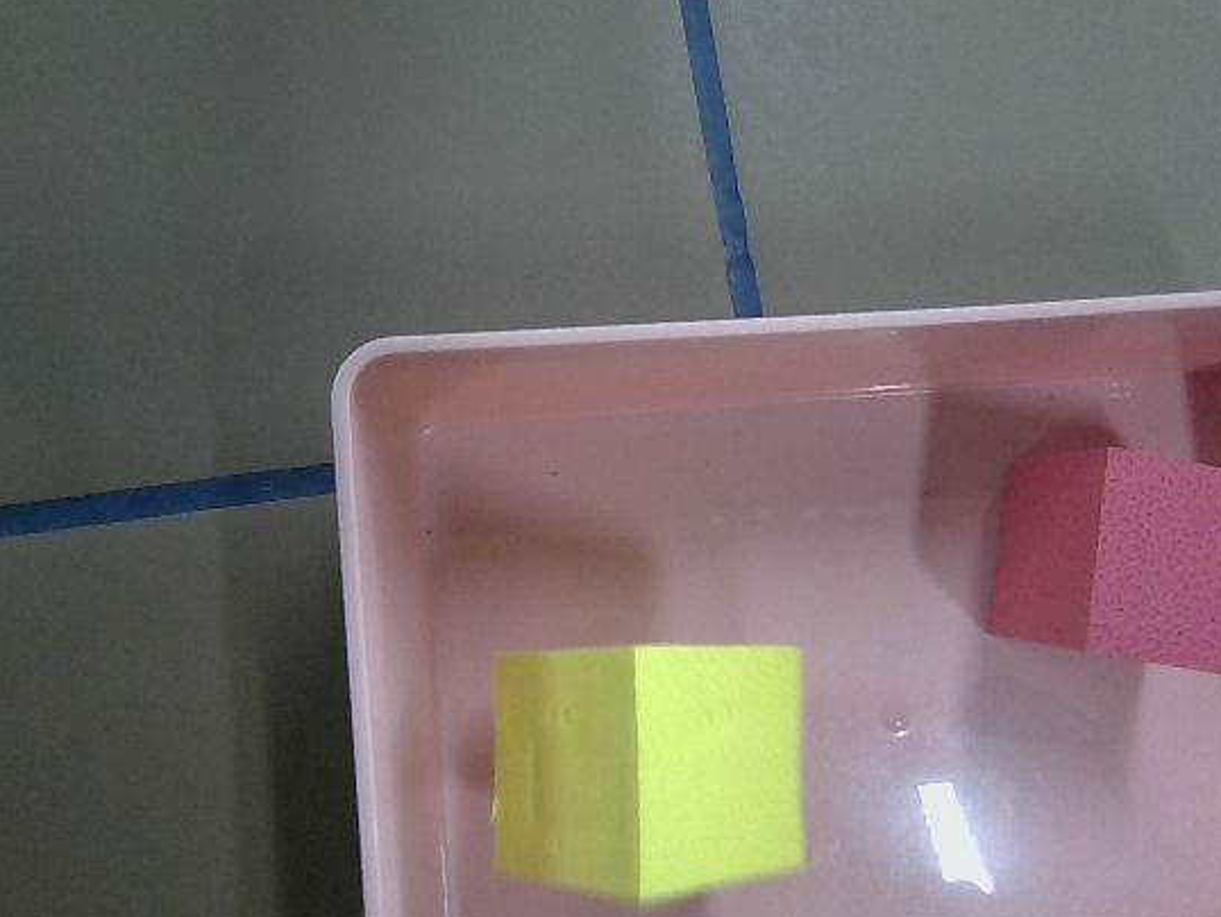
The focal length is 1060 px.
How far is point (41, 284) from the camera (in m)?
0.34
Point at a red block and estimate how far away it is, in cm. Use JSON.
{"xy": [1142, 557], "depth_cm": 31.1}
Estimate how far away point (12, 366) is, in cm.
33.5
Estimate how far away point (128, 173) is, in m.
0.35
